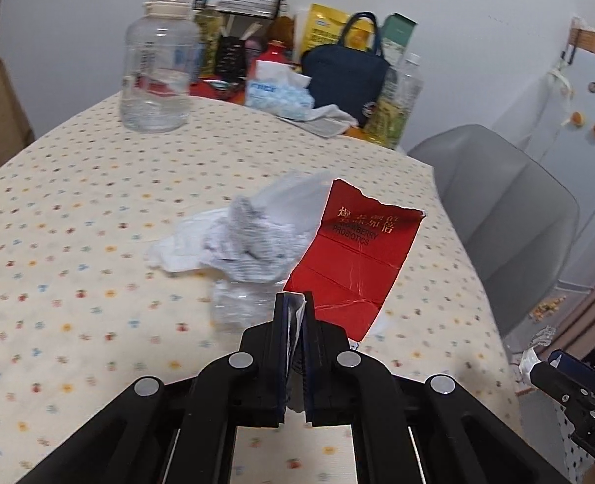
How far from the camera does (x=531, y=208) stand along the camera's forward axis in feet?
1.73

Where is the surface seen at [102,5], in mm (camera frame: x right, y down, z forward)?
(-743, -886, 699)

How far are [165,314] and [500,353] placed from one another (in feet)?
1.14

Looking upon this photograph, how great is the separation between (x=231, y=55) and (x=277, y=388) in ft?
2.94

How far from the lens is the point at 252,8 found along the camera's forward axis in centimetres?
68.0

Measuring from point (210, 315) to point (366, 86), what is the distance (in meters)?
0.64

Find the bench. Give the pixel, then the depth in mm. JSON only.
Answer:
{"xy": [45, 254], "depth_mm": 202}

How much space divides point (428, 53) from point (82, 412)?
121.3 cm

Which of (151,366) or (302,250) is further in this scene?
(302,250)

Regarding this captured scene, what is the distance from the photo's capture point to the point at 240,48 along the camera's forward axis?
2.409 feet

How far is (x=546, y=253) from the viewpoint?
460 millimetres

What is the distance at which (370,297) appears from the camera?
0.480ft

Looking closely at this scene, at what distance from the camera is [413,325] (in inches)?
10.81

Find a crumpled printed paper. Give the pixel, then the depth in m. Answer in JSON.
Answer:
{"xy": [242, 240], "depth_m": 0.215}

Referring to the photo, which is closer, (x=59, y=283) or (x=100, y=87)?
(x=59, y=283)

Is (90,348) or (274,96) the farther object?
(274,96)

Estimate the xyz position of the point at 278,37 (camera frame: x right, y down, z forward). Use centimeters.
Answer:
(-5.5, -63.1, 78.6)

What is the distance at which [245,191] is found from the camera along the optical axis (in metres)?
0.36

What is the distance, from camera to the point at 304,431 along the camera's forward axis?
0.18 m
